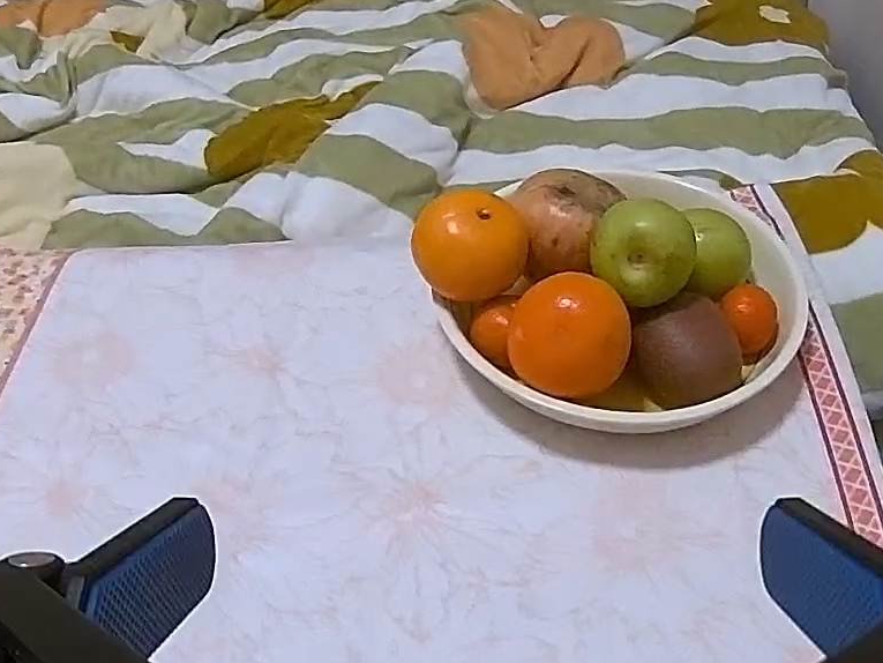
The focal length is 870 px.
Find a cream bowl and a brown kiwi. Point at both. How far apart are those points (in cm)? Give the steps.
Cream bowl: pixel (800, 295), depth ≈ 44.0 cm
Brown kiwi: pixel (690, 350), depth ≈ 40.4 cm
Offset across the image ≈ 7.6 cm
Depth offset = 44.0 - 40.4 = 3.6 cm
Total distance = sqrt(offset across the image^2 + depth offset^2) = sqrt(7.6^2 + 3.6^2) = 8.4 cm
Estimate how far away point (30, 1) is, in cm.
115.4
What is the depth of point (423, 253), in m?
0.430
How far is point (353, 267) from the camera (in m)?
0.519
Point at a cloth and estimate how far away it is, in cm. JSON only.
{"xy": [352, 469], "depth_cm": 40.9}
